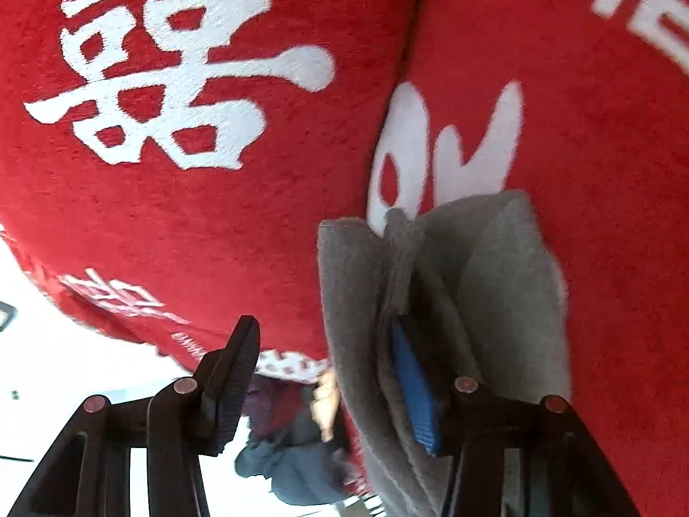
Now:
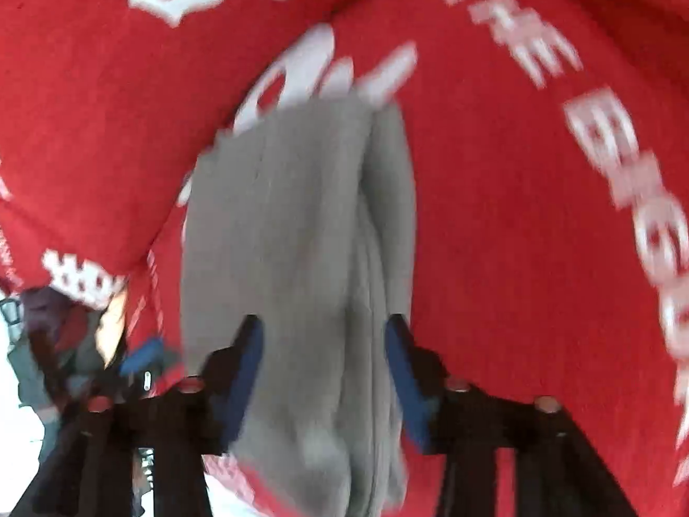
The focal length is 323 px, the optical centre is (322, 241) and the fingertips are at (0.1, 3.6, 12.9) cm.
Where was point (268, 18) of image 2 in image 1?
[328, 114]
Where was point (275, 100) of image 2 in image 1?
[395, 187]
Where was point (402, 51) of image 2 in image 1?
[505, 93]
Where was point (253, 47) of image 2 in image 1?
[337, 149]
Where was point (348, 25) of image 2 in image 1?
[425, 76]
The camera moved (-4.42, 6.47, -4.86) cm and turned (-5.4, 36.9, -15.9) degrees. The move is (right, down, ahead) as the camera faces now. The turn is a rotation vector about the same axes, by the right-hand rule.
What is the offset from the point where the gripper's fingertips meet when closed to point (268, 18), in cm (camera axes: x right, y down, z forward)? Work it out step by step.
Same point in image 1: (328, 114)
Lens distortion: too large to triangulate
Estimated depth ≈ 21.2 cm
Right of the camera ≈ -4.4 cm
Down from the camera ≈ -18.1 cm
From the fingertips = (right, down, depth) - fingertips = (-4.4, -18.1, 21.2) - (0.1, 3.6, 12.9) = (-4.5, -21.7, 8.3) cm
Would closing now pinch that exact spot? no
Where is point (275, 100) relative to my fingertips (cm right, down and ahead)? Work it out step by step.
Same point in image 1: (395, 187)
Lens distortion: small
With the camera's turn undone = (395, 187) rotated by (5.4, -36.9, 15.9) degrees = (198, 144)
Shift in x = 198 - 275 = -77 px
Pixels from centre = 198 - 322 = -124 px
Depth = (focal length * move right - pixels from centre * move ahead) / shift = (323 * (-4.42) - (-124) * (-4.86)) / (-77) = (-1427.66 - 602.64) / (-77) = -2030.3 / (-77) = 26.4 cm
Right of the camera ≈ -4.2 cm
Down from the camera ≈ -12.5 cm
From the fingertips = (right, down, depth) - fingertips = (-4.2, -12.5, 26.4) - (0.1, 3.6, 12.9) = (-4.3, -16.1, 13.5) cm
Would closing now pinch that exact spot? no
